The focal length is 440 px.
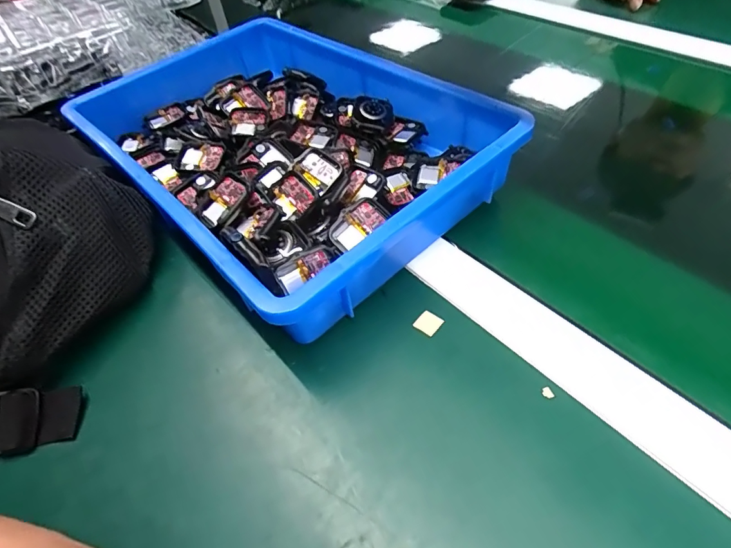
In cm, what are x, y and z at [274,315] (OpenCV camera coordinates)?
(-5.0, 2.3, 24.3)

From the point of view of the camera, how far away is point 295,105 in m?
0.448

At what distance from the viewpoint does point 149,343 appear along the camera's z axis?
0.313 m

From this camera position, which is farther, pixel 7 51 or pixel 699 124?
pixel 699 124

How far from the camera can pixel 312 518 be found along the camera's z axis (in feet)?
0.758

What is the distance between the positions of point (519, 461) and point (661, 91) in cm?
100.1

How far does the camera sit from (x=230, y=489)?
0.808ft

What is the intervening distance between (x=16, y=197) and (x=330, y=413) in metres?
0.245

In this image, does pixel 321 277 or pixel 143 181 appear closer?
pixel 321 277

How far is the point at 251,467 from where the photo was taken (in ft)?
0.825

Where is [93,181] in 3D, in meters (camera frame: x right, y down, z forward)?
(-0.196, -0.067, 0.320)

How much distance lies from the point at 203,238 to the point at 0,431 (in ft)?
0.569

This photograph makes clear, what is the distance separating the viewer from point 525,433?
0.248 meters

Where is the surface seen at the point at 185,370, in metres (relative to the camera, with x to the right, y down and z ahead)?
(-0.122, 0.066, 0.299)

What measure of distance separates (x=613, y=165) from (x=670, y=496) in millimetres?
990

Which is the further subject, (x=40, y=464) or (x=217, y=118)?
(x=217, y=118)

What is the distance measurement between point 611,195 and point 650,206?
3.27 inches

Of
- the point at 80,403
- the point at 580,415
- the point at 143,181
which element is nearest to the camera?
the point at 580,415

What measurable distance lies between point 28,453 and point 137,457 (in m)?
0.072

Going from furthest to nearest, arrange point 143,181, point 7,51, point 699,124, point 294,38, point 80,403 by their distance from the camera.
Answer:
point 699,124, point 294,38, point 7,51, point 143,181, point 80,403

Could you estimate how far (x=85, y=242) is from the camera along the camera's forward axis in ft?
1.011

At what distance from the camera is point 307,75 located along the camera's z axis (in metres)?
0.467

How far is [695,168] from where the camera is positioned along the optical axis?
92.7cm
